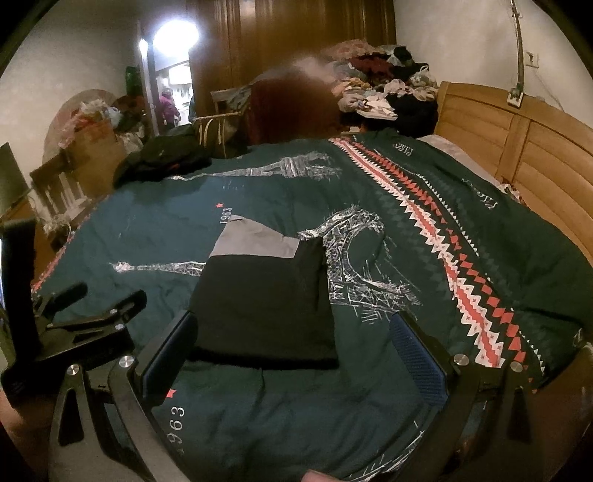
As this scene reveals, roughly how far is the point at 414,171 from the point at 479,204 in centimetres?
33.2

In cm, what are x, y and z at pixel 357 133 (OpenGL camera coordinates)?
(44.4, 80.6, -141.5)

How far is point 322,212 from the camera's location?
671 mm

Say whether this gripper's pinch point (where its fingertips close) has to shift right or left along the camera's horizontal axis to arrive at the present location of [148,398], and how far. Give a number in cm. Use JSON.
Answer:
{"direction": "left", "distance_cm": 5.3}

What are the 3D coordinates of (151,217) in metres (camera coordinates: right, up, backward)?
(-0.524, 0.116, -0.722)

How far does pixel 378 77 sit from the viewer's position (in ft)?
4.420

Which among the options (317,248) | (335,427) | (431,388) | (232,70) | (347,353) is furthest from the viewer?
(232,70)

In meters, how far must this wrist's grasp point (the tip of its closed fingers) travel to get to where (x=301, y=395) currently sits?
0.261

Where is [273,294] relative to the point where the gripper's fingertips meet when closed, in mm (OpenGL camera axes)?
(-38, -49, -299)

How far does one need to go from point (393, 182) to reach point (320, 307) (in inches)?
22.75

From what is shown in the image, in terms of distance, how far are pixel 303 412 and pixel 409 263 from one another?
391 mm

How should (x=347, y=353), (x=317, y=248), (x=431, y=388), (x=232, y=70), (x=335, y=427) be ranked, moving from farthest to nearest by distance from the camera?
(x=232, y=70)
(x=317, y=248)
(x=347, y=353)
(x=335, y=427)
(x=431, y=388)

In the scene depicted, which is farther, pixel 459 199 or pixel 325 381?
pixel 459 199

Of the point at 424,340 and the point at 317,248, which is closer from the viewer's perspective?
the point at 424,340

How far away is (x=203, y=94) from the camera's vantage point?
1.815 meters

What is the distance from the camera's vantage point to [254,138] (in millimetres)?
1539

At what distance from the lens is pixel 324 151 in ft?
3.635

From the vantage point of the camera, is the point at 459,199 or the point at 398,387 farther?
the point at 459,199

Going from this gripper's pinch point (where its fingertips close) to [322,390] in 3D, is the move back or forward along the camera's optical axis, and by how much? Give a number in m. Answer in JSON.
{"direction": "forward", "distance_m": 0.181}

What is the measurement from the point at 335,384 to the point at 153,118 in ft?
9.764

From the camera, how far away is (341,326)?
397 mm

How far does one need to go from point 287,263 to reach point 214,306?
0.587ft

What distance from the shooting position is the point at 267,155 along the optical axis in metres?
1.137

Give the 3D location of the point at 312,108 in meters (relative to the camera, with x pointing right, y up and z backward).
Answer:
(0.141, 1.012, -1.432)

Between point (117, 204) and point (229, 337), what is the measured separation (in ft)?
3.039

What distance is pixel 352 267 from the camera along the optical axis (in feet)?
1.646

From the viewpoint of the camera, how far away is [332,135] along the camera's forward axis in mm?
1499
